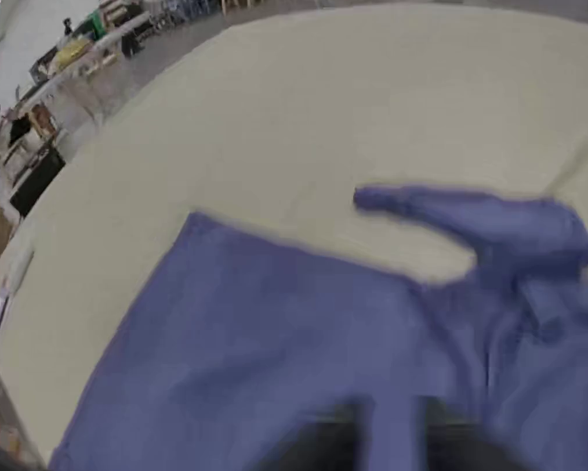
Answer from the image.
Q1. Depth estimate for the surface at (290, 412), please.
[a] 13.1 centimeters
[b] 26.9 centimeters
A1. b

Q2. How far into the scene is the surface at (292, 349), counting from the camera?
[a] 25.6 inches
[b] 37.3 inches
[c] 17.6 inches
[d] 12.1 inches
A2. d

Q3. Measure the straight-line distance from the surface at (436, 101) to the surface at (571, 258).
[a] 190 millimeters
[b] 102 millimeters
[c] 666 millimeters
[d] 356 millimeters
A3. d

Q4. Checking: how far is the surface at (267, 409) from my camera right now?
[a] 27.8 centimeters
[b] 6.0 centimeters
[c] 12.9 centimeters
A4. a

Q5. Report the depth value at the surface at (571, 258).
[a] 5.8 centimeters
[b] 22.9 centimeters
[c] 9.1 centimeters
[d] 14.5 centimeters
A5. b

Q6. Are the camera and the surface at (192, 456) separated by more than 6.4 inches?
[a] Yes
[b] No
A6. a

